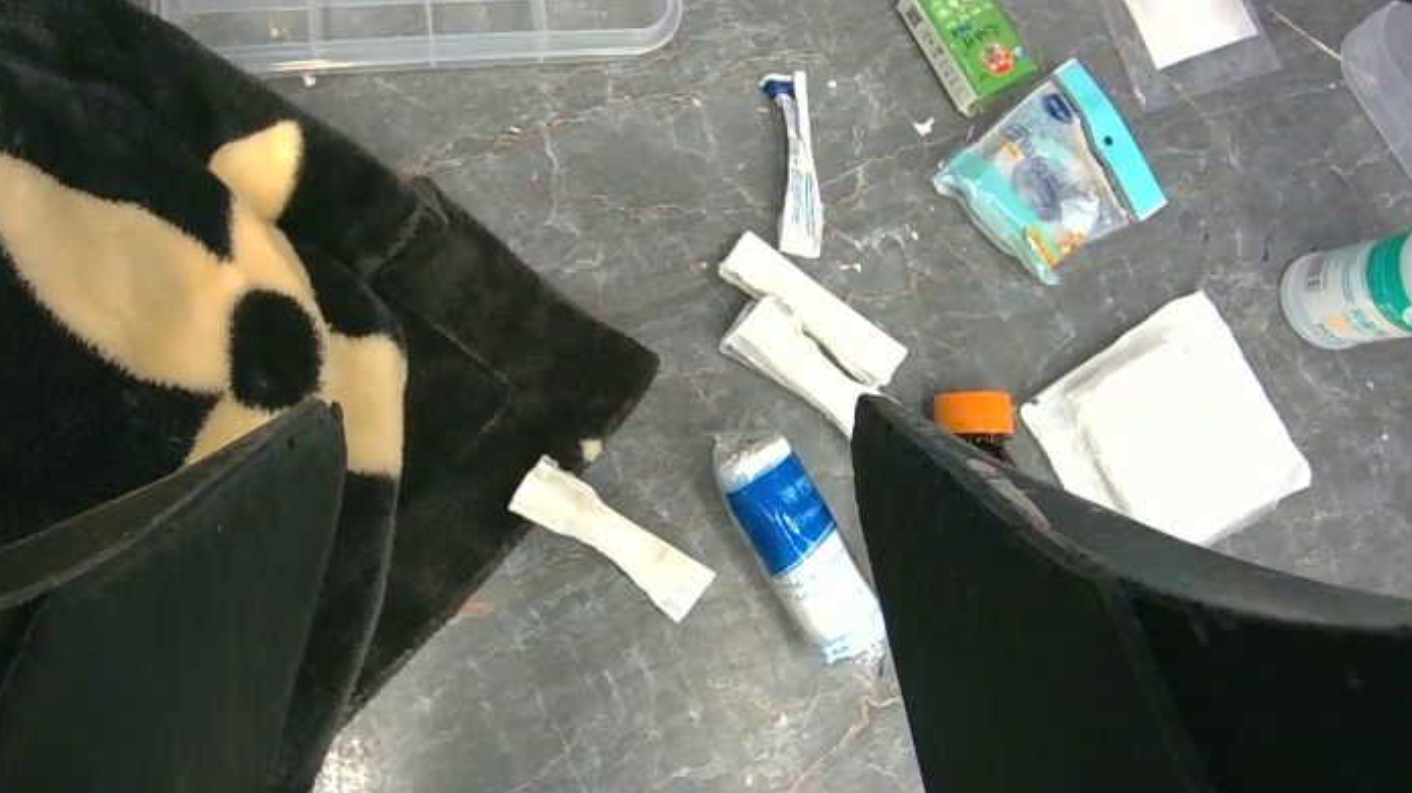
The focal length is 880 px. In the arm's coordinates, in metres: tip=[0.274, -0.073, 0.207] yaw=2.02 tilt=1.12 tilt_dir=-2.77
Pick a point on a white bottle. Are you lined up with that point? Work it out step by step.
White bottle: at (1368, 293)
Spot straight below the gripper: (526, 469)
Error right in the picture ≈ 0.354 m
Error up in the picture ≈ 0.070 m
Picture right, in the arm's axes = (cos(yaw), sin(yaw)) = (cos(2.02), sin(2.02)) = (-0.434, 0.901)
Picture up, in the arm's axes = (-sin(yaw), cos(yaw)) = (-0.901, -0.434)
Move = error right × picture right + error up × picture up = 0.354 × (-0.434, 0.901) + 0.070 × (-0.901, -0.434) = (-0.217, 0.289) m
Goal = tip + move = (0.274, -0.073) + (-0.217, 0.289) = (0.057, 0.216) m
Length of the move = √((-0.217)² + 0.289²) = 0.361 m
Lined up (within 0.02 m)? 0.361 ≥ 0.02, so no
